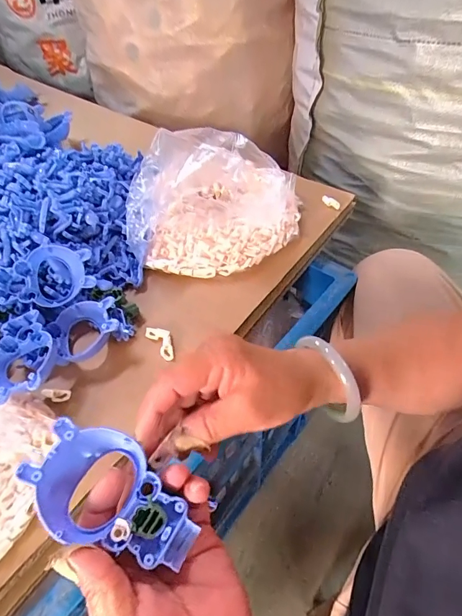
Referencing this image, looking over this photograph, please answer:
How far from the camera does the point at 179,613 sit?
195 millimetres

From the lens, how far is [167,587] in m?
0.214

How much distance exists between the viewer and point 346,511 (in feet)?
2.254

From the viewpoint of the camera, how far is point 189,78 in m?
0.710

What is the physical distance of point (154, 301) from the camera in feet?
1.345

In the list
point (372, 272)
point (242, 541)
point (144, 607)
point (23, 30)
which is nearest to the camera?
point (144, 607)

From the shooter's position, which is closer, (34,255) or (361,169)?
(34,255)

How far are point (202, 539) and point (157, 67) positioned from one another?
2.464 ft

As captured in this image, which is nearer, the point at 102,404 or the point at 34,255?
the point at 102,404

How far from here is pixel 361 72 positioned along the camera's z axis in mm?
517

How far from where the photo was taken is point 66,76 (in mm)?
945

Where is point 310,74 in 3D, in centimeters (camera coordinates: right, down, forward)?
(12.2, -36.1, 59.9)

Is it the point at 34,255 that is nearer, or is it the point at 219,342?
the point at 219,342

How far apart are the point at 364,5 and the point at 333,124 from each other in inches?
6.07

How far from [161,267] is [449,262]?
48.0 centimetres

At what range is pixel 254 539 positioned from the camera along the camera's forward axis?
66.5 centimetres

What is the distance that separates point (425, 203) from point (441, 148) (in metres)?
0.086

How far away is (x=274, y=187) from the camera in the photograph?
18.37 inches

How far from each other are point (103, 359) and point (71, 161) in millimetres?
273

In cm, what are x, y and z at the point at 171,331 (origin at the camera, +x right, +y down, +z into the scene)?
(-5.9, 2.3, 38.6)

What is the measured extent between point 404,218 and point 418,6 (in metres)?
0.274

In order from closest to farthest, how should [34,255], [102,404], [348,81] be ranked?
1. [102,404]
2. [34,255]
3. [348,81]

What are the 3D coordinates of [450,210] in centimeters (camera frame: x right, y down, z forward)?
(32.1, -14.2, 56.8)
